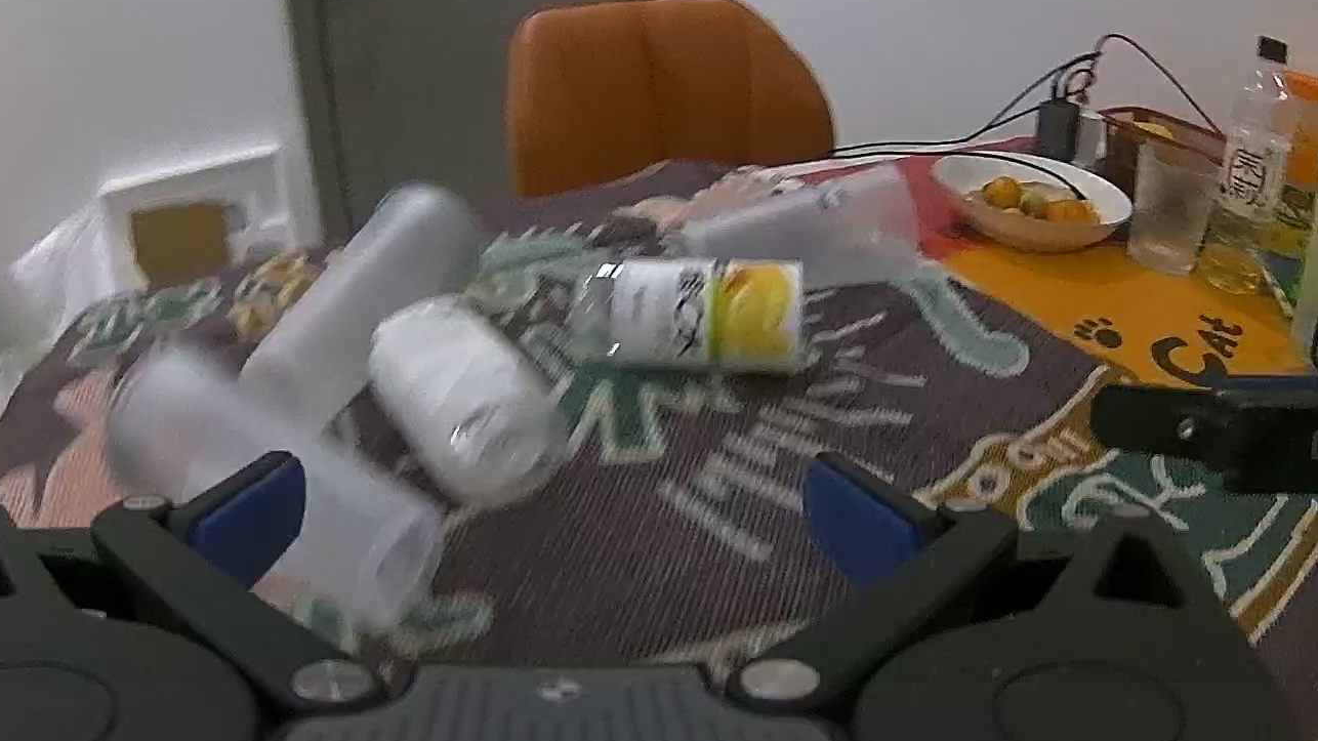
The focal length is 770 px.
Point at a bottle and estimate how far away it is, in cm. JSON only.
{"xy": [643, 311], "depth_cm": 41.1}
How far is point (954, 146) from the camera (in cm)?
85.1
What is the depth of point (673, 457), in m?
0.367
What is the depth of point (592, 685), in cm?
5.9
